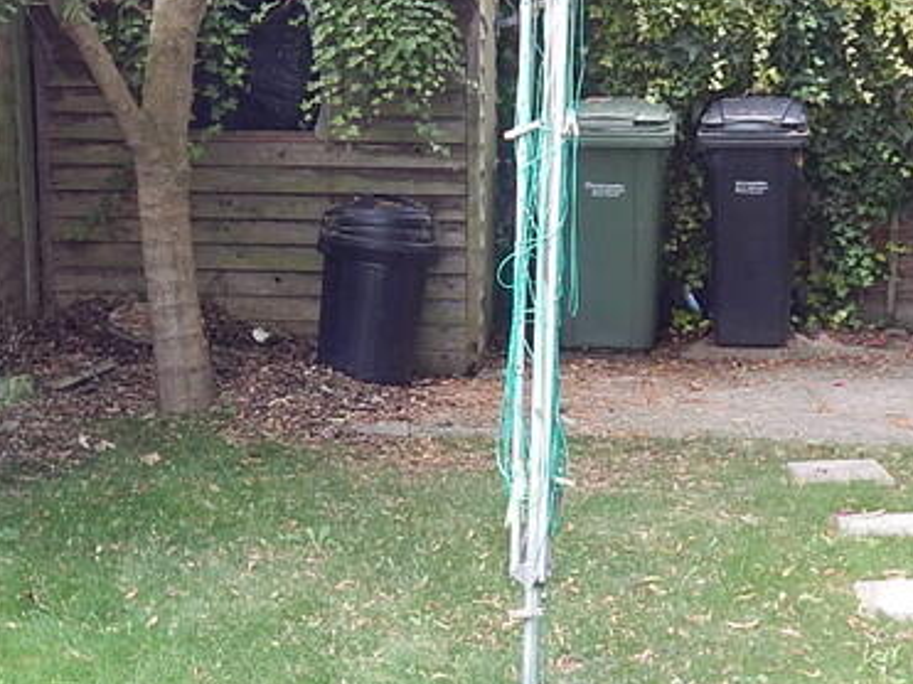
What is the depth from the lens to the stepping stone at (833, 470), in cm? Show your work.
Edges: (787, 471), (888, 472)
True span parallel to the image plane ≈ 33.0 cm
Span in the image = sqrt((888 - 787)^2 + (472 - 471)^2) = 101 px
Focal length ≈ 2040 px
Depth = focal length * true span / span in the image = 2040 * 33.0 / 101 = 666.5 cm
